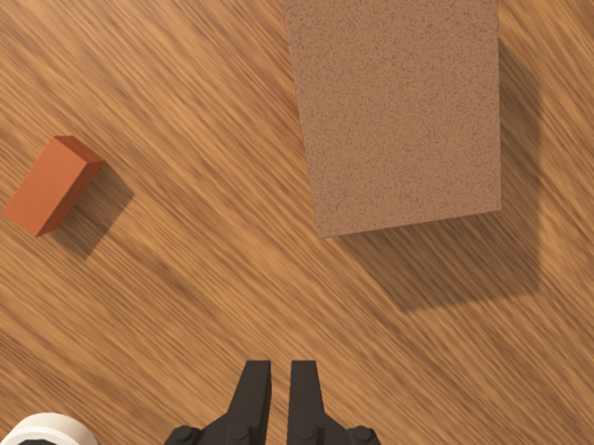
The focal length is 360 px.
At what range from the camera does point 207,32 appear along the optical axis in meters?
0.269

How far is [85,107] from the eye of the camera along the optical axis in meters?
0.283

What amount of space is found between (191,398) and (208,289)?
11.8 cm

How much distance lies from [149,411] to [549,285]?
39.5 cm

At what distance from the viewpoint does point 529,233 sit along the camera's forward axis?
30.7cm

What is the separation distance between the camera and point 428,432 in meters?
0.360

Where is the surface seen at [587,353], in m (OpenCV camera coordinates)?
(0.273, 0.123, 0.337)

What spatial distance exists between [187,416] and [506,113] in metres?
0.398

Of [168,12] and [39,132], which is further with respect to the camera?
[39,132]

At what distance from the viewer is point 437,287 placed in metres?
0.320

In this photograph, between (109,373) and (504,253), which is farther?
(109,373)

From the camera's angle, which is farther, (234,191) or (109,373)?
(109,373)

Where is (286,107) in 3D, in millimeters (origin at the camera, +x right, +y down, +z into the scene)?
(-8, -91, 282)

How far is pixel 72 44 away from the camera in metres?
0.271

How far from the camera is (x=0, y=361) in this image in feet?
1.121

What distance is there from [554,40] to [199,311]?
361 mm

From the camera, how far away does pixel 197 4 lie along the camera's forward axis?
0.866 feet
